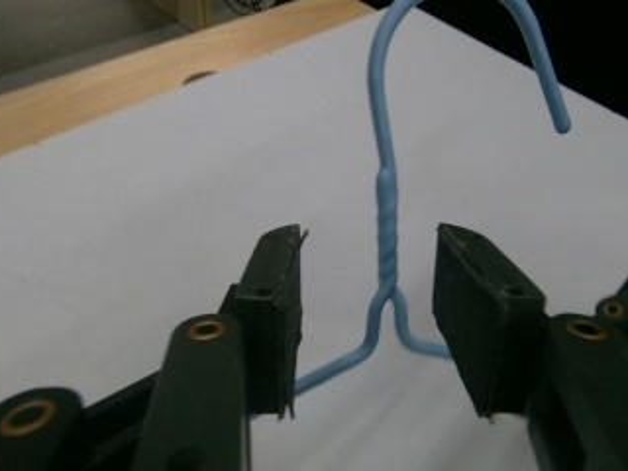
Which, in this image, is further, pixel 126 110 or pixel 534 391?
pixel 126 110

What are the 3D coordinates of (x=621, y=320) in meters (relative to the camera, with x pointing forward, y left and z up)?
(0.132, -0.098, -0.027)

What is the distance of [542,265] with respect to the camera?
257mm

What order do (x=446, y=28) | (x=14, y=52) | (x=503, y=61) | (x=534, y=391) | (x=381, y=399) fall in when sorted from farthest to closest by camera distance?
(x=14, y=52) > (x=446, y=28) > (x=503, y=61) > (x=381, y=399) > (x=534, y=391)

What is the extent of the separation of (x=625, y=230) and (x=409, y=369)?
0.19 meters

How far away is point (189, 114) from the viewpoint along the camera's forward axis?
12.30 inches

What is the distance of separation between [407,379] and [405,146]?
176mm

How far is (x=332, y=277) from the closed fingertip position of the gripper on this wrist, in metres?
0.13

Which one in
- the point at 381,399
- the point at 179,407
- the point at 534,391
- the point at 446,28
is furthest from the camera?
the point at 446,28

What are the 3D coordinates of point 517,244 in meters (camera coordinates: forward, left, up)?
(0.266, -0.129, -0.006)

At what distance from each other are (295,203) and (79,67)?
1.36 metres

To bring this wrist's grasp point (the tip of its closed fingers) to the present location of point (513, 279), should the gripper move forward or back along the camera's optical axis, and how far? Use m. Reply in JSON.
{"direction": "back", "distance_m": 0.035}

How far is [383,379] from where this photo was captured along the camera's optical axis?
0.20 m

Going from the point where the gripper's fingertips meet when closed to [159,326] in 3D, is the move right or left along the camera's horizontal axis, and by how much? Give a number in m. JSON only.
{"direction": "left", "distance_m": 0.088}

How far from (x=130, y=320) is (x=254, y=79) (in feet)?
0.72

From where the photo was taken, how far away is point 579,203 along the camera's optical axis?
0.965 ft

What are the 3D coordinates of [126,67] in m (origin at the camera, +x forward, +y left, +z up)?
(0.373, 0.163, 0.146)

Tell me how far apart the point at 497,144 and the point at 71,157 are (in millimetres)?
302

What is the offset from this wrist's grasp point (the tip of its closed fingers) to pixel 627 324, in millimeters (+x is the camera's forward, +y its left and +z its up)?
(17, -86, -21)

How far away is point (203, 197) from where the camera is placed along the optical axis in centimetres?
26.5

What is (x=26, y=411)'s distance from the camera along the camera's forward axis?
0.191 feet

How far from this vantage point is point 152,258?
0.24 meters

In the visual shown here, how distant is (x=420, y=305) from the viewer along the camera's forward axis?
23.2cm

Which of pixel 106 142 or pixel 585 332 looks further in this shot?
pixel 106 142

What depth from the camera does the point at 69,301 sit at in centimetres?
21.5

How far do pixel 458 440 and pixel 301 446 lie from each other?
71mm

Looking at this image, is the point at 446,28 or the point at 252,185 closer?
the point at 252,185
